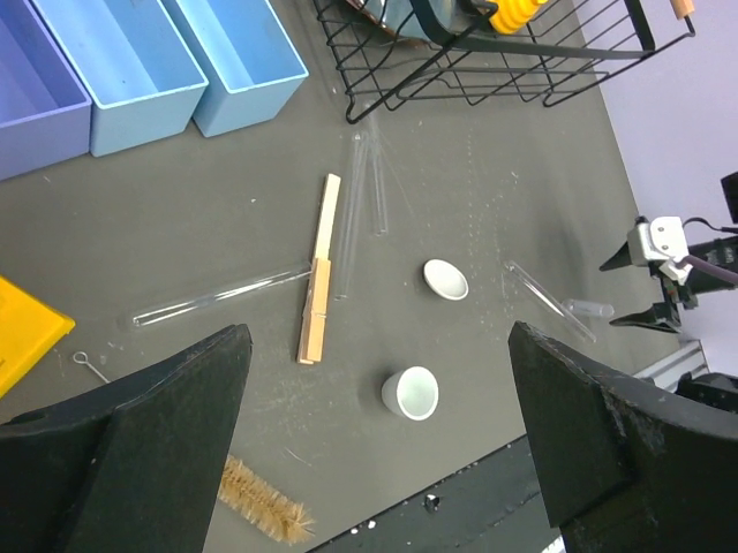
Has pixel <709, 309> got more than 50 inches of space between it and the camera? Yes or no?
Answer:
No
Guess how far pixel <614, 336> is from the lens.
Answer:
65.0 centimeters
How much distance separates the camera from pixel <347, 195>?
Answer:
43.9 centimeters
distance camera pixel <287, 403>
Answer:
36.1 centimeters
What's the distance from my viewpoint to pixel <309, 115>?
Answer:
43.5 centimeters
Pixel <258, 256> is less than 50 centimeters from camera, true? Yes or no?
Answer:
Yes
